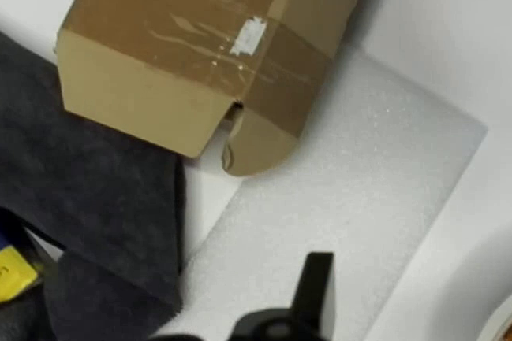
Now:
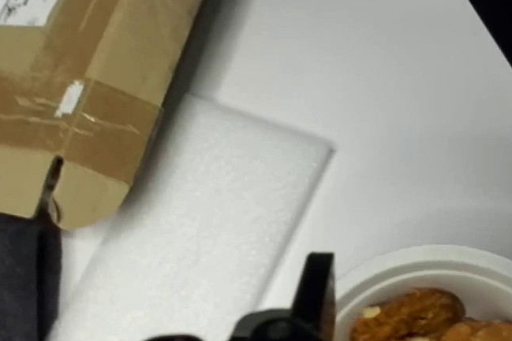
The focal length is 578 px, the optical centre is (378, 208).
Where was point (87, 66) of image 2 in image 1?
[269, 3]
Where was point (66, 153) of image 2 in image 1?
[246, 98]
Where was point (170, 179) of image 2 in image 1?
[318, 131]
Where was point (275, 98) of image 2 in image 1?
[426, 64]
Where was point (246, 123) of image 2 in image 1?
[401, 87]
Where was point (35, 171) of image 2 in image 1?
[207, 110]
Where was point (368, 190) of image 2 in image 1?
[511, 178]
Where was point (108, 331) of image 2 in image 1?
[251, 277]
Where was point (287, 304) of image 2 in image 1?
[427, 274]
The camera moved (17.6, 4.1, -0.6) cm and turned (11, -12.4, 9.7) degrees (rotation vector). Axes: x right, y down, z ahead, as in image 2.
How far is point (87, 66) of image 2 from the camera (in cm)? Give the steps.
Match in image 1: (269, 3)
Lens distortion: small
Without the rotation = (269, 3) rotated by (-11, 12.4, -9.7) degrees = (375, 134)
Disparity in x = 375 - 87 = 288 px
Pixels from centre = 375 - 378 = -3 px
Depth = (focal length × move right - pixels from centre × move ahead) / disparity = (578 × 17.6 - (-3) × (-0.6)) / 288 = (10172.8 - 1.8) / 288 = 10171 / 288 = 35.3 cm
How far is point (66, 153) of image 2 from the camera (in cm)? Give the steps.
Match in image 1: (246, 98)
Lens distortion: small
Without the rotation = (246, 98) rotated by (-11, 12.4, -9.7) degrees = (367, 224)
Disparity in x = 367 - 66 = 301 px
Pixels from centre = 367 - 378 = -11 px
Depth = (focal length × move right - pixels from centre × move ahead) / disparity = (578 × 17.6 - (-11) × (-0.6)) / 301 = (10172.8 - 6.6) / 301 = 10166.2 / 301 = 33.8 cm
